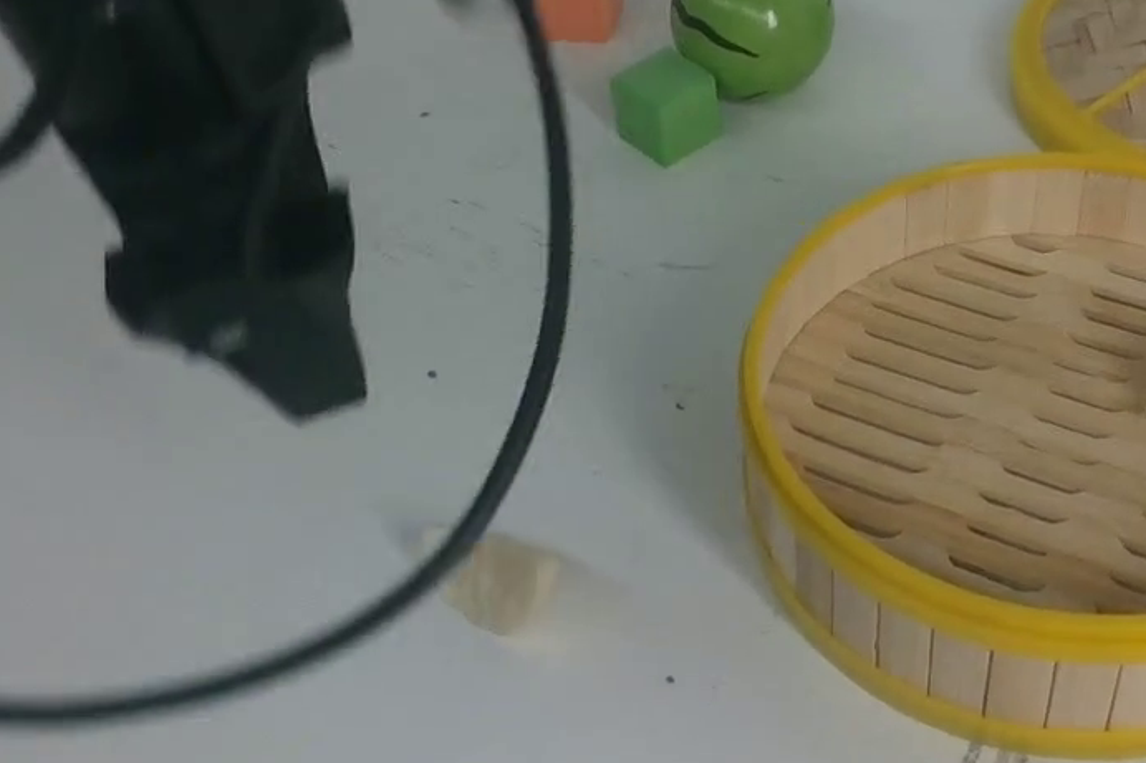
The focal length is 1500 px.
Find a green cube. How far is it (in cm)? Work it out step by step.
Pixel: (666, 98)
Opposite edges: (618, 132), (714, 82)
Apparent size = sqrt((714 - 618)^2 + (132 - 82)^2) = 108 px
Physical size: about 5.1 cm
Depth = focal length * physical size / apparent size = 1500 * 5.1 / 108 = 70.8 cm
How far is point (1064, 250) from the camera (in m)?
0.59
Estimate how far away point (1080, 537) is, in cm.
49.1
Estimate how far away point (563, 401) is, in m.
0.59
